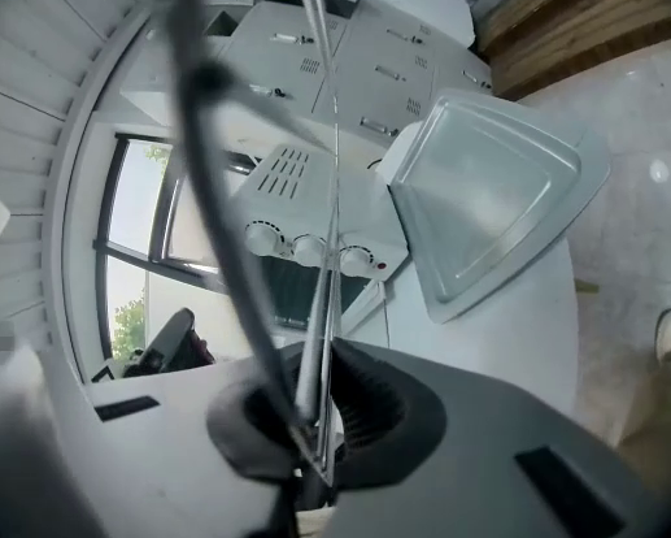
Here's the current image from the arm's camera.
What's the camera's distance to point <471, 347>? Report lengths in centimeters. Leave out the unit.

15.8

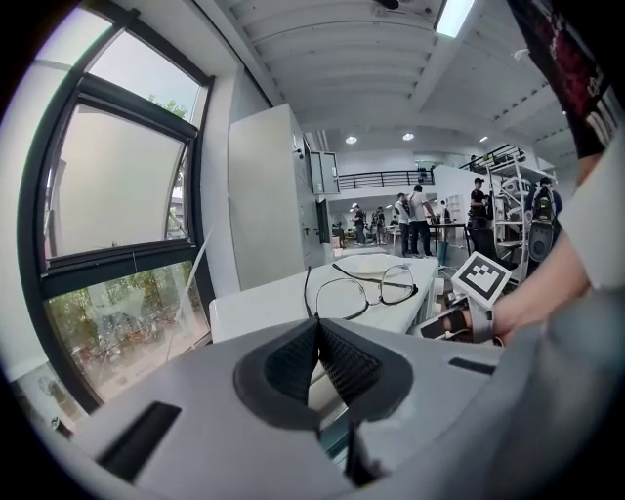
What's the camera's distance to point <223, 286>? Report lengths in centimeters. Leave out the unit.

84.8

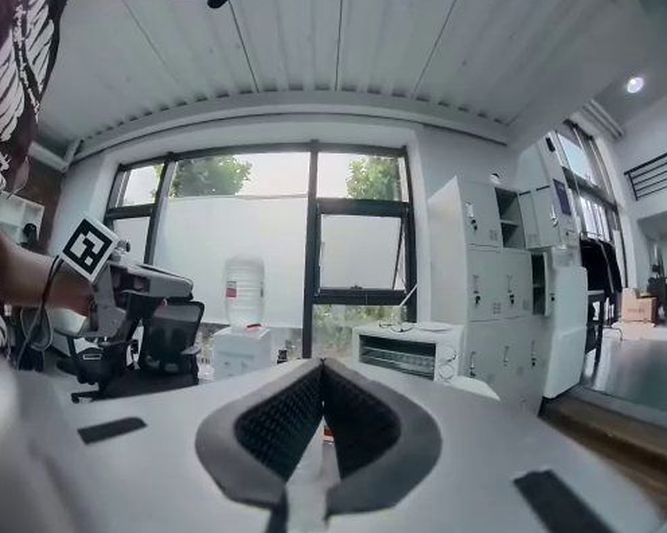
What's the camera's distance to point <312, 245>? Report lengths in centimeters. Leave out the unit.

170.6

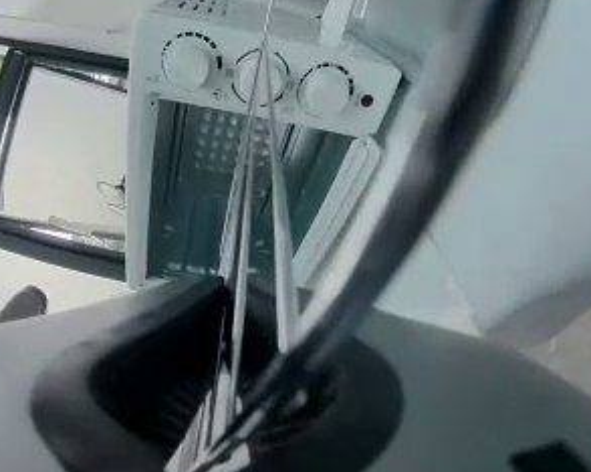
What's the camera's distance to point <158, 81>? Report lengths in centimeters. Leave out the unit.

22.1

